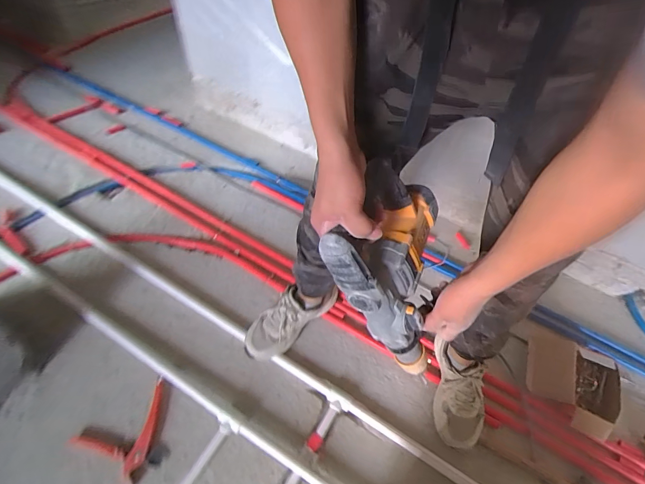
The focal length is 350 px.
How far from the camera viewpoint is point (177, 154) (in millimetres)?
1414

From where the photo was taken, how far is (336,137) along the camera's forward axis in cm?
40.6

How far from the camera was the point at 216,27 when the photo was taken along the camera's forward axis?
1244 millimetres

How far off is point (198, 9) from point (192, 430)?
4.234 ft

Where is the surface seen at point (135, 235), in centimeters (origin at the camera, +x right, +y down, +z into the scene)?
(-59.0, -2.0, 114.2)

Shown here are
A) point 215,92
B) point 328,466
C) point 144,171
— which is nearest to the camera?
point 328,466

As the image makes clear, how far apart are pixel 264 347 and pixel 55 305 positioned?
1.778 ft

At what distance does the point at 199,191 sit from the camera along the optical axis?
1305mm

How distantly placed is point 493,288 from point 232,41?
1258 mm

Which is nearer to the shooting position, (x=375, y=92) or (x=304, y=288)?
(x=375, y=92)

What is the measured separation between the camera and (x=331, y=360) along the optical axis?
3.086 feet

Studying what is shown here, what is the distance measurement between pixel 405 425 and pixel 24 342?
0.90m

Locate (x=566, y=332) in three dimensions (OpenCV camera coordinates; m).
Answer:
(0.753, 0.281, 1.045)

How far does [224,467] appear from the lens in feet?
2.50

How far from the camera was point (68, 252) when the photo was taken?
41.48 inches

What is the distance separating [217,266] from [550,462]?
1.01 m

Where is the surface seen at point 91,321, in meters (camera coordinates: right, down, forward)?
(-0.604, 0.210, 0.942)

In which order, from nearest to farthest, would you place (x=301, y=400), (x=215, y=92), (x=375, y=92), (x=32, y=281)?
(x=375, y=92), (x=301, y=400), (x=32, y=281), (x=215, y=92)

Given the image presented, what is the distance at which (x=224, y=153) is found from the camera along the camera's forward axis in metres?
1.48

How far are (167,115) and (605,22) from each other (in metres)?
1.63

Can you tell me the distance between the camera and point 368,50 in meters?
0.46

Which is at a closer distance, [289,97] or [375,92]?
[375,92]

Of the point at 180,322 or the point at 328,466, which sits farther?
the point at 180,322
